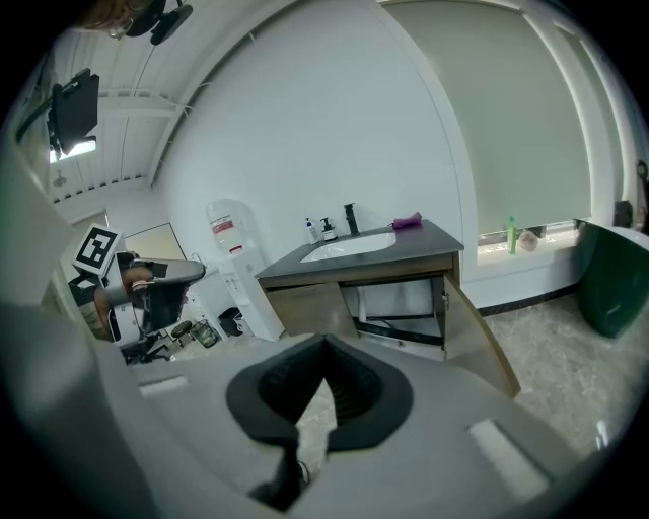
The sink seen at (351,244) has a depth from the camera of 817 mm.
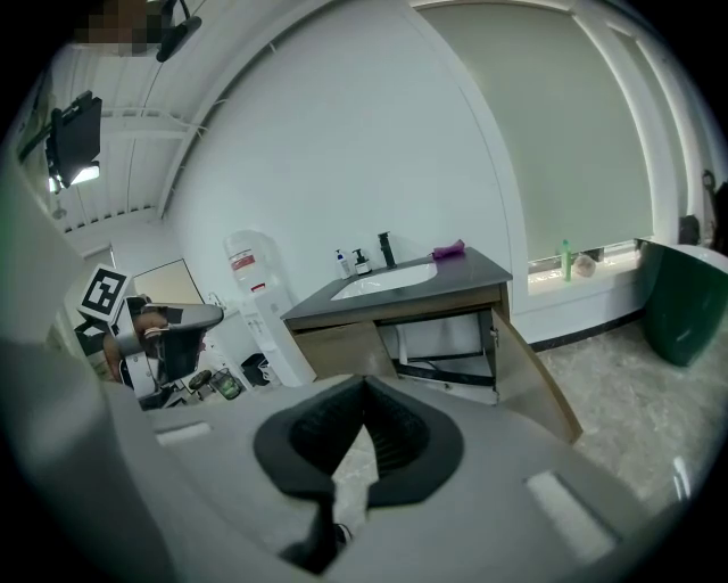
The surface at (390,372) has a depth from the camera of 611 mm.
